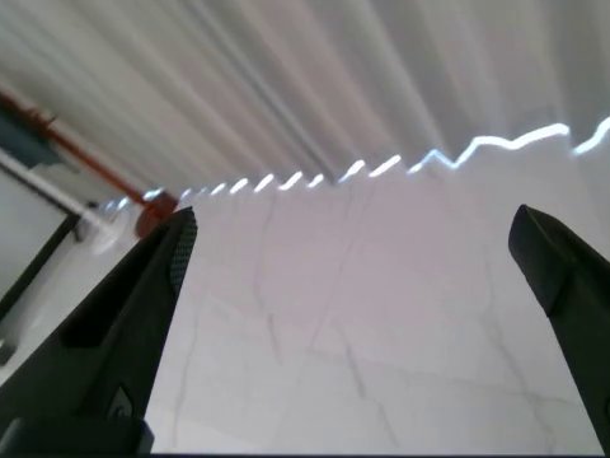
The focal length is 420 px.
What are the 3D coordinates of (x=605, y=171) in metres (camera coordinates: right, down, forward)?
(0.835, -0.161, 1.105)

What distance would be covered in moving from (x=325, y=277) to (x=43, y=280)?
268.3 centimetres

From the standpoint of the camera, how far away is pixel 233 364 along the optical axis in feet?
4.755

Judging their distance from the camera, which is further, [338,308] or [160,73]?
[160,73]

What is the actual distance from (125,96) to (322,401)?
156.1 cm

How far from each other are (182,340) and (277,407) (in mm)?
622

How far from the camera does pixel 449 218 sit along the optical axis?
131.7 centimetres

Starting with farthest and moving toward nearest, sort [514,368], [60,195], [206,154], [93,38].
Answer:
[60,195] → [206,154] → [93,38] → [514,368]

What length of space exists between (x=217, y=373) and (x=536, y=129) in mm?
1338

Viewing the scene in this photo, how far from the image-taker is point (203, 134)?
1901 millimetres

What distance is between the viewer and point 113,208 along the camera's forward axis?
320.0 cm

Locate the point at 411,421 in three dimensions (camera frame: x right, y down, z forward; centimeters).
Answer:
(26.2, 47.4, 99.8)

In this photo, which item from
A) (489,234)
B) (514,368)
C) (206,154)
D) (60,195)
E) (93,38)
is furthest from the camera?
(60,195)

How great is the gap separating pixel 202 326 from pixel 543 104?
1.436m

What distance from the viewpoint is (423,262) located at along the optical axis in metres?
1.270

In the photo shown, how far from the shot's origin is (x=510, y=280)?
3.537ft

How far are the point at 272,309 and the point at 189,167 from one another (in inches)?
41.48

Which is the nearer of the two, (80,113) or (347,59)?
(347,59)

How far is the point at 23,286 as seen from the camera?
128.08 inches

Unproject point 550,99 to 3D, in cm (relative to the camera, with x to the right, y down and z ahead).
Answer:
(71.6, -37.5, 116.5)

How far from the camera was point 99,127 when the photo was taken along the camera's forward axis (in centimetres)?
221.3

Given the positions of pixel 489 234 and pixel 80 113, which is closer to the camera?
pixel 489 234

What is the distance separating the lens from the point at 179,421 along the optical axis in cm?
141.4
